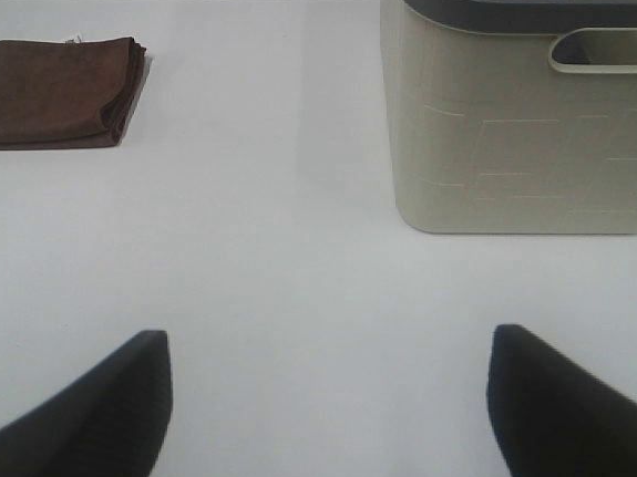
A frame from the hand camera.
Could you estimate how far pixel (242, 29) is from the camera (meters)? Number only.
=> 0.650
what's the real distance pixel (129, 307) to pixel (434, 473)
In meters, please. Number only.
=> 0.244
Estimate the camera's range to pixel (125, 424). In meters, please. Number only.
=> 0.096
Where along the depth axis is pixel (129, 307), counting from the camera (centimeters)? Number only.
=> 41.9
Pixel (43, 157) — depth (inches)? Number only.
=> 20.4
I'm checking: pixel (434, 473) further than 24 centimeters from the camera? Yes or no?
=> Yes.
